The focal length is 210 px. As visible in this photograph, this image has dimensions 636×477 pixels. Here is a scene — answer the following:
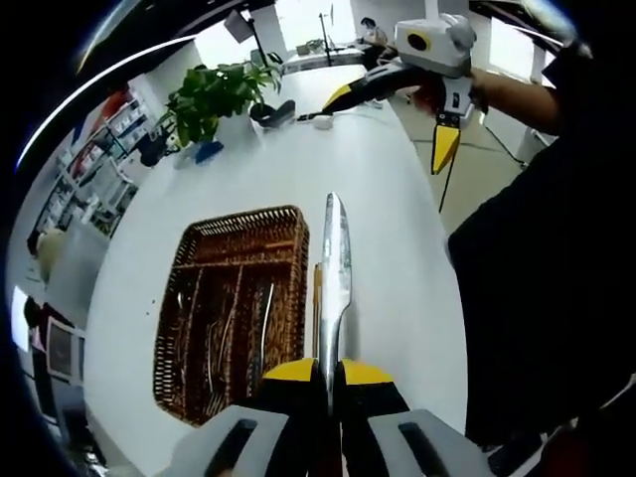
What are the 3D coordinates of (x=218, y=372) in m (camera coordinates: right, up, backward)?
(-0.174, -0.175, -0.257)

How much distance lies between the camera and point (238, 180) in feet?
1.554

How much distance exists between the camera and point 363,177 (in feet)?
1.320

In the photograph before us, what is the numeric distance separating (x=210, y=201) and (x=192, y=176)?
0.227 metres

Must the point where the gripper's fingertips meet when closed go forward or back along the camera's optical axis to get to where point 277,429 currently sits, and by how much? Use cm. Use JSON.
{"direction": "back", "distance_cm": 7.8}

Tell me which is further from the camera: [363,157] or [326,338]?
[363,157]

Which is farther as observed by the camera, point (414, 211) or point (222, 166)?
point (222, 166)

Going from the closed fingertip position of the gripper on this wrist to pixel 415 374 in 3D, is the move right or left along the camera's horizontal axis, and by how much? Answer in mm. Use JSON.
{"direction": "right", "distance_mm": 113}

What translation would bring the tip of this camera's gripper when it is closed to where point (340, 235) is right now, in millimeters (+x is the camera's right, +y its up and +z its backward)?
(9, 67, -22)

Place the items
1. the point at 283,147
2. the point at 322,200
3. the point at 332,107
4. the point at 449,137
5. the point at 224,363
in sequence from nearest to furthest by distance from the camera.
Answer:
the point at 449,137 → the point at 332,107 → the point at 224,363 → the point at 322,200 → the point at 283,147

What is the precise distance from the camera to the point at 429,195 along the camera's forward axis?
357 mm

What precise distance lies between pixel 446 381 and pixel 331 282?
0.228 m

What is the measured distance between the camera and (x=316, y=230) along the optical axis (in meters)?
0.356

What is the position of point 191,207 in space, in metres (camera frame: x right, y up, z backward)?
(-0.379, 0.140, -0.469)

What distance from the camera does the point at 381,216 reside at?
349 millimetres

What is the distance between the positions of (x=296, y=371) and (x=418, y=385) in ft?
0.705

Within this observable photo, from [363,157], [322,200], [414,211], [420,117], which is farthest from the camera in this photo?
[420,117]

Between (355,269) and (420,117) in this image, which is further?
(420,117)

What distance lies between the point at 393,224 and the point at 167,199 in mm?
697

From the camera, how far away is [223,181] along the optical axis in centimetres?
49.0

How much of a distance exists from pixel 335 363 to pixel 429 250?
26.1cm

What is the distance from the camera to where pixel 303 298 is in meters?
0.293

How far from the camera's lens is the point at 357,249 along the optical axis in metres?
0.326

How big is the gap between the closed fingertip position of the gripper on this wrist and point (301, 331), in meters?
0.158

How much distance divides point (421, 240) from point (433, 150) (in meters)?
0.188

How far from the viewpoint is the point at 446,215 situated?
118.3 cm

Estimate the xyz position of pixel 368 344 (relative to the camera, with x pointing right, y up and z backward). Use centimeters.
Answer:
(4.9, -11.3, -25.8)
